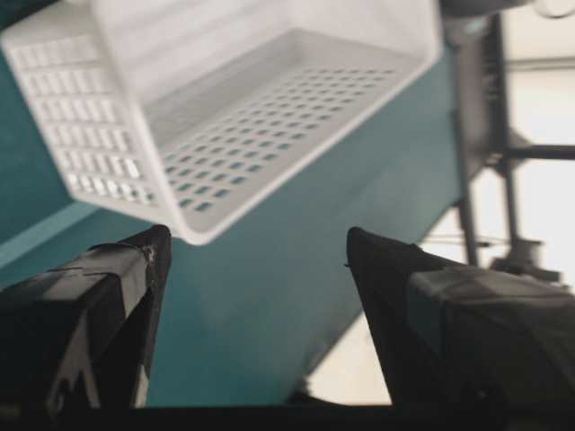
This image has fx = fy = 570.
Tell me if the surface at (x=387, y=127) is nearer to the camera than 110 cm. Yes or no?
yes
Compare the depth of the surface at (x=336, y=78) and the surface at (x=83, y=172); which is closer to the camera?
the surface at (x=83, y=172)
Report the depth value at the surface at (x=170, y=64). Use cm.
approx. 39.0 cm
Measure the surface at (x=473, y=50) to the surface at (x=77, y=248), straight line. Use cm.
approx. 60.7 cm
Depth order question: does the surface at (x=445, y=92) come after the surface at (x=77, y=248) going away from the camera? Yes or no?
yes
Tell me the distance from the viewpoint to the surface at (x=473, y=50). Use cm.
approx. 76.2 cm
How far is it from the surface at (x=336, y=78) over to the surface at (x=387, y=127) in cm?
approx. 19.2 cm
